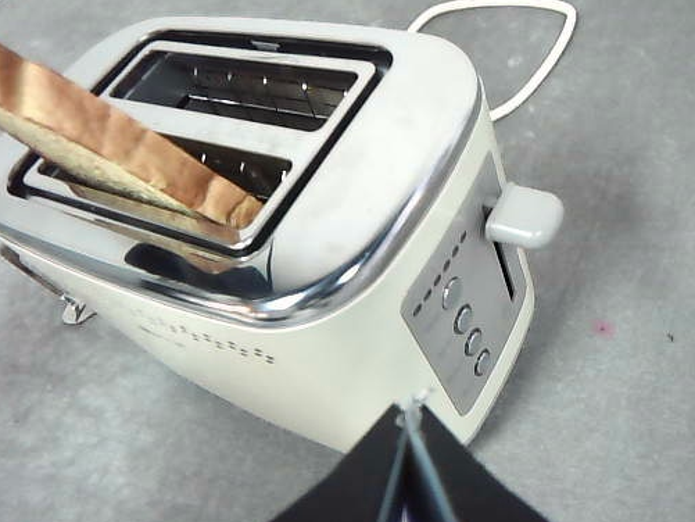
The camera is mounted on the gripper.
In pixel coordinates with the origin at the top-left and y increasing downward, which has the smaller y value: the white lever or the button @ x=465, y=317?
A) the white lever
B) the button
A
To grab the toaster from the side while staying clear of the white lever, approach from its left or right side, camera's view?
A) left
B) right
A
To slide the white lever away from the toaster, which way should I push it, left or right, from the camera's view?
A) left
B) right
B
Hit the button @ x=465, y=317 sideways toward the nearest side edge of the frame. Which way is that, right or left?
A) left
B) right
B
